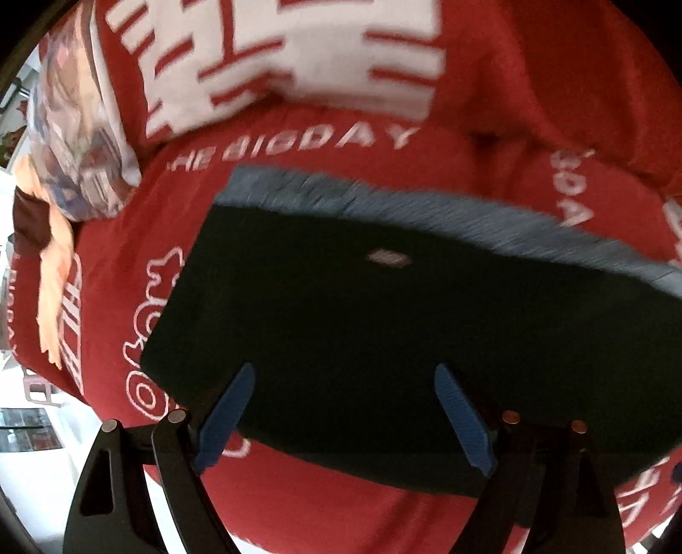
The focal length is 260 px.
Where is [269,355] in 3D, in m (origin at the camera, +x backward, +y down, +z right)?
(-0.157, 0.041, -0.046)

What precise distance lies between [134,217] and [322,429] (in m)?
0.326

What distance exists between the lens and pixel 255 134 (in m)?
0.238

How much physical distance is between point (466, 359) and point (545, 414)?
2.81 inches

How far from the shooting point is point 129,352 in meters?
0.203

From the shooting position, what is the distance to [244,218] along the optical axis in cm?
18.4

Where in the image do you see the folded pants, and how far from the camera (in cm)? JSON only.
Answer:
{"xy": [384, 324], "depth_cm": 15.3}

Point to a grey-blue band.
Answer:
(426, 209)

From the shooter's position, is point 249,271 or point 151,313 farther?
point 151,313

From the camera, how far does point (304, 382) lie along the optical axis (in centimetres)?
15.0

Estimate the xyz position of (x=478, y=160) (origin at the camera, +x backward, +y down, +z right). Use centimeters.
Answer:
(-20.6, -12.4, 12.8)

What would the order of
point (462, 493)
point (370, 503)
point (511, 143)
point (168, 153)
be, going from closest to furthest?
point (462, 493) → point (370, 503) → point (511, 143) → point (168, 153)

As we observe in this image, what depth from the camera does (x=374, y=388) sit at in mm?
143

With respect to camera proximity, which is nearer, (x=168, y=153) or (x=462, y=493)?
(x=462, y=493)

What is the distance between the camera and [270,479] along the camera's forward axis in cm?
15.6

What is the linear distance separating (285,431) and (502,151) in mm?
297

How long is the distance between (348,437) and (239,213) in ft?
0.569

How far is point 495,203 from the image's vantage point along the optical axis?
14.3 cm

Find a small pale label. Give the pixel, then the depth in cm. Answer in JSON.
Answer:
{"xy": [388, 258], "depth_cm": 15.8}

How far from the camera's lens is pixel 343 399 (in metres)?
0.144

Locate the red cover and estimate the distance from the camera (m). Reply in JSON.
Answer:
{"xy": [333, 512], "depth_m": 0.146}

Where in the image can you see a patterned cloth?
(81, 128)
